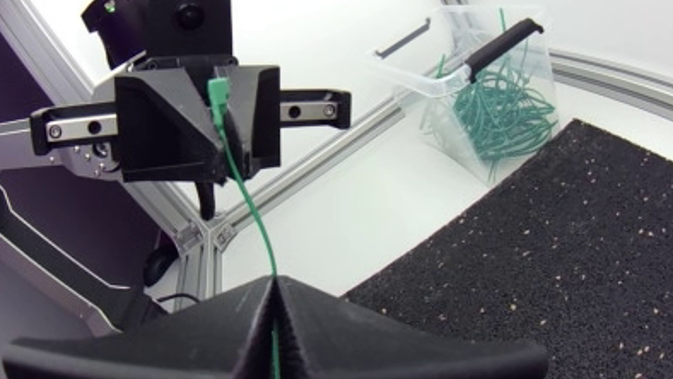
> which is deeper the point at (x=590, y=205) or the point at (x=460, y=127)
It's the point at (x=460, y=127).
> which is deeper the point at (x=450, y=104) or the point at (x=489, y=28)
It's the point at (x=489, y=28).
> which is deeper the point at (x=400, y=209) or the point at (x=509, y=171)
It's the point at (x=400, y=209).
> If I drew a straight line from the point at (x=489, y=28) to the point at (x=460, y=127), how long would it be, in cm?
Roughly 19.5 cm in a straight line.
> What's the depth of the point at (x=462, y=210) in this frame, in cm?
I'd estimate 48.3 cm.
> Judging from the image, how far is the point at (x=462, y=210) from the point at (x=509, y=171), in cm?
It's about 8.2 cm.
